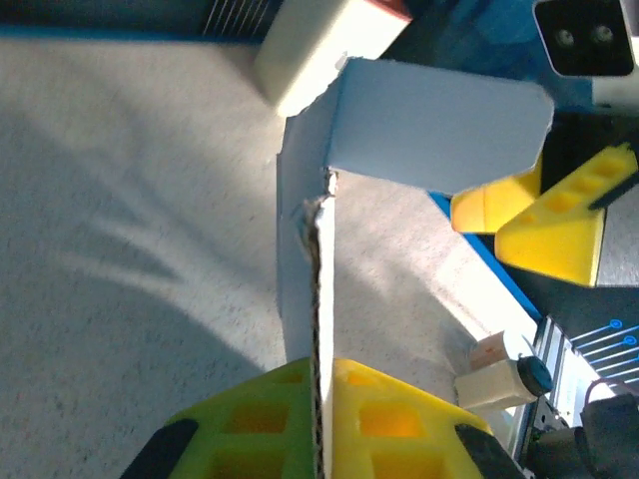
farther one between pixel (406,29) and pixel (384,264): pixel (406,29)
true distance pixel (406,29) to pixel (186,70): 42.9 centimetres
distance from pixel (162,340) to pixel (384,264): 32.2 centimetres
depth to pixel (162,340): 32.5 centimetres
